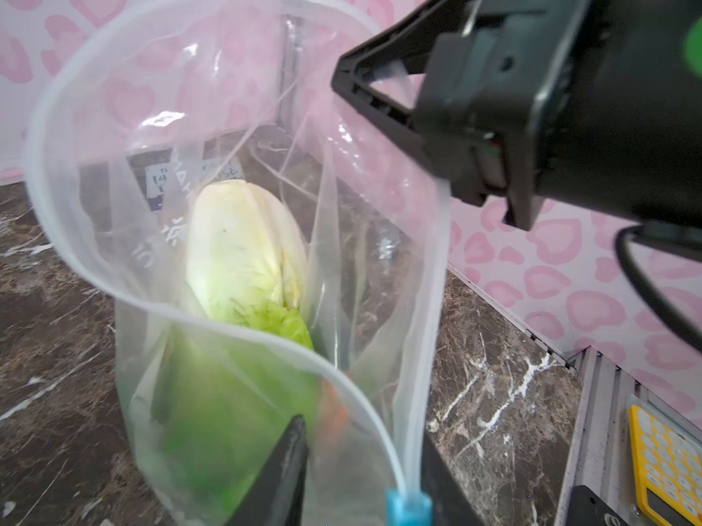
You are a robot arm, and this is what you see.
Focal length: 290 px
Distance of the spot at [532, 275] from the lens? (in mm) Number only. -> 491
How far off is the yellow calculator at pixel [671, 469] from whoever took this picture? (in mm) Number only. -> 357
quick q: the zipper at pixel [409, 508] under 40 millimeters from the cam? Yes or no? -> no
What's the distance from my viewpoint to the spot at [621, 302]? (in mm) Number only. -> 426
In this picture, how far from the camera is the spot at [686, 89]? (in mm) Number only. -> 60
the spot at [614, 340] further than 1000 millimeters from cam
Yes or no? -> no
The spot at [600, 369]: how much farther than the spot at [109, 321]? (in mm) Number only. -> 141
